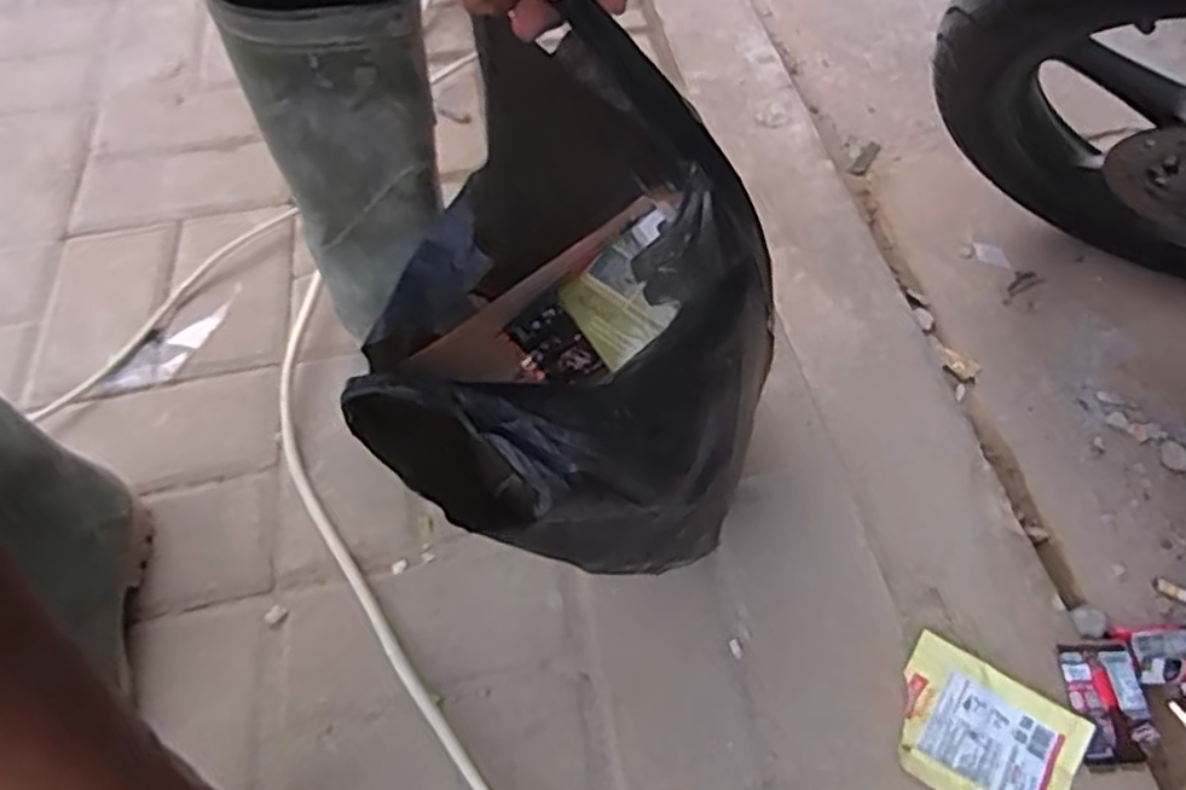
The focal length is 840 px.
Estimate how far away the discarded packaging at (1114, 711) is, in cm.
57.5
